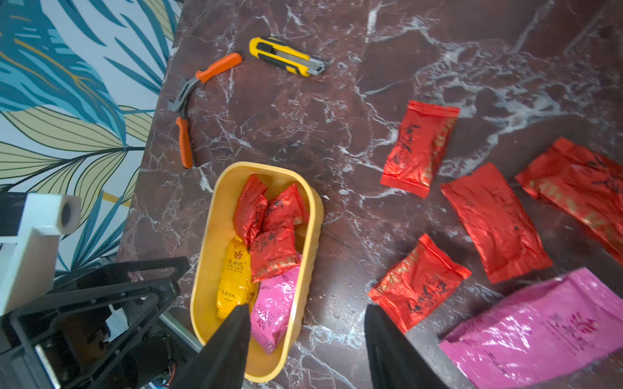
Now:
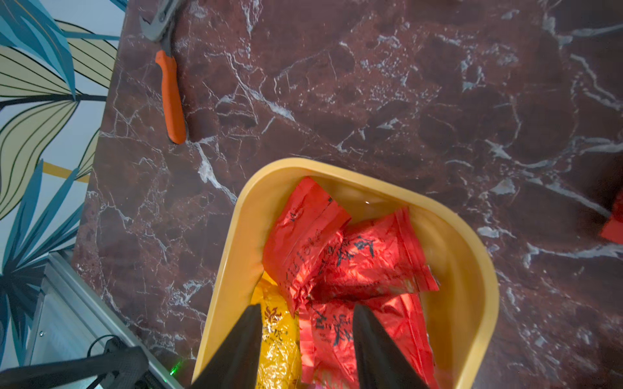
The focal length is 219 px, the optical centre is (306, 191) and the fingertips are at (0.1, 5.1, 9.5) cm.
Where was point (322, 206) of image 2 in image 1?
[257, 186]
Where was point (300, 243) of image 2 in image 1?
[246, 206]
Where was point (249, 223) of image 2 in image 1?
[222, 203]
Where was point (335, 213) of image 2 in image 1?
[262, 188]
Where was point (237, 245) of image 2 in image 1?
[214, 215]
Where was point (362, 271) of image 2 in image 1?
[277, 217]
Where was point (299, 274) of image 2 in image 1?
[245, 221]
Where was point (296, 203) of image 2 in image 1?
[247, 188]
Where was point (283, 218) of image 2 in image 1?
[241, 197]
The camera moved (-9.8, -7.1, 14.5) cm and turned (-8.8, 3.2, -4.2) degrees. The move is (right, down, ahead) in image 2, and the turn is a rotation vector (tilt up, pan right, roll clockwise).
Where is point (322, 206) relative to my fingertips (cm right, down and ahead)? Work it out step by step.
Same point in image 1: (257, 186)
Lens distortion: small
With the camera's turn undone = (257, 186) rotated by (8.8, -3.2, 4.2) degrees = (245, 147)
Parallax in x = 245 - 322 = -77 px
Pixels from centre = 245 - 306 = -61 px
Depth = (focal length · move right - pixels from centre · move ahead) / parallax = (219 · (-9.8) - (-61) · 14.5) / (-77) = (-2146.2 - (-884.5)) / (-77) = -1261.7 / (-77) = 16.4 cm
Right of the camera = (x - centre x) · depth / focal length = (322 - 306) · 16.4 / 219 = 1.2 cm
Down from the camera = (y - centre y) · depth / focal length = (206 - 191) · 16.4 / 219 = 1.1 cm
From the fingertips = (right, down, depth) - fingertips = (1.2, 1.1, 16.4) - (0.1, 5.1, 9.5) = (1.1, -4.0, 6.9) cm
Would the fingertips close on that exact spot? no
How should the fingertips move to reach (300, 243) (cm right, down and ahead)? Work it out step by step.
Same point in image 1: (246, 206)
Lens distortion: small
With the camera's turn undone = (246, 206) rotated by (8.8, -3.2, 4.2) degrees = (233, 167)
Parallax in y = 167 - 243 = -76 px
Pixels from centre = 167 - 191 = -24 px
Depth = (focal length · move down - pixels from centre · move ahead) / parallax = (219 · (-7.1) - (-24) · 14.5) / (-76) = (-1554.9 - (-348)) / (-76) = -1206.9 / (-76) = 15.9 cm
Right of the camera ≈ -0.4 cm
Down from the camera ≈ 3.5 cm
From the fingertips = (right, down, depth) - fingertips = (-0.4, 3.5, 15.9) - (0.1, 5.1, 9.5) = (-0.5, -1.6, 6.4) cm
Would the fingertips close on that exact spot? no
